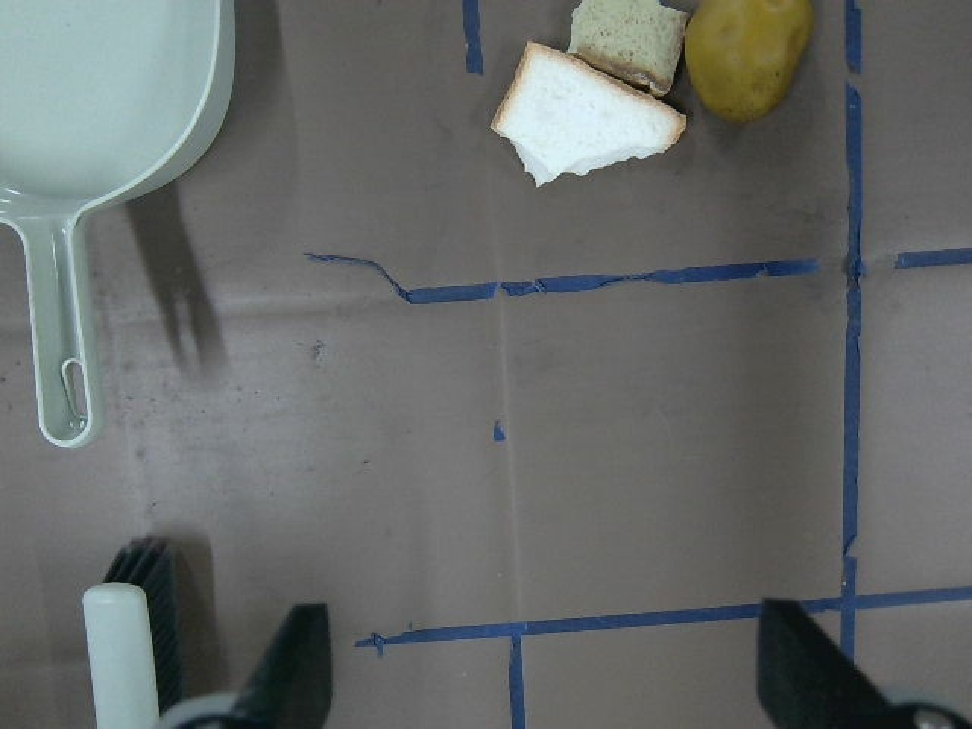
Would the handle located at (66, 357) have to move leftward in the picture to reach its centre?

No.

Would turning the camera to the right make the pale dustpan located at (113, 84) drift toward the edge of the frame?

Yes.

